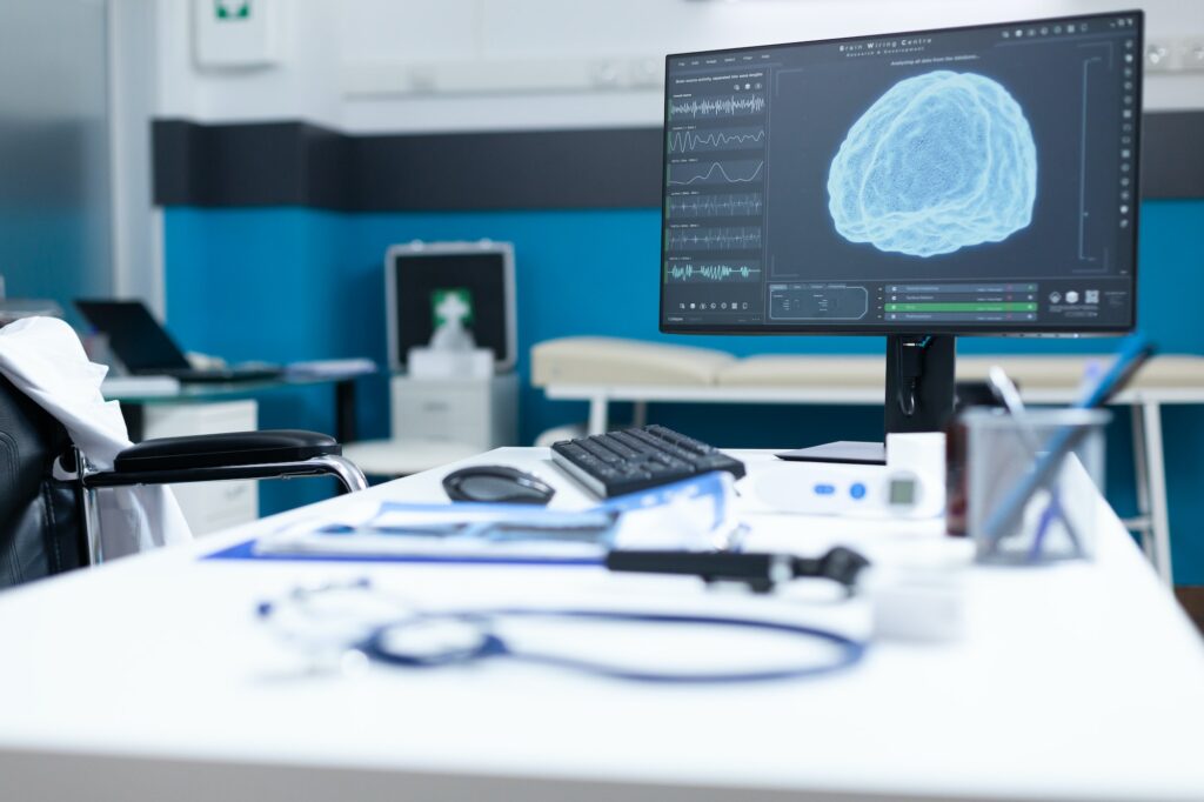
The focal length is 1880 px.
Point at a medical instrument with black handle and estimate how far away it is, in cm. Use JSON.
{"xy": [743, 565], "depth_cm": 129.7}
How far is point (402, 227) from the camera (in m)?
4.910
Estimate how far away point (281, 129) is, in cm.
457.8
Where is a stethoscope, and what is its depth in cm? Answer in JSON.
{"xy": [488, 647], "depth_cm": 116.4}
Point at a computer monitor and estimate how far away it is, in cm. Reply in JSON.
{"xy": [905, 192], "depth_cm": 193.6}
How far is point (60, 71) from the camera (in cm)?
446.6
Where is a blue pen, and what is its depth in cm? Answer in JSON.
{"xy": [1065, 439], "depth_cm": 133.3}
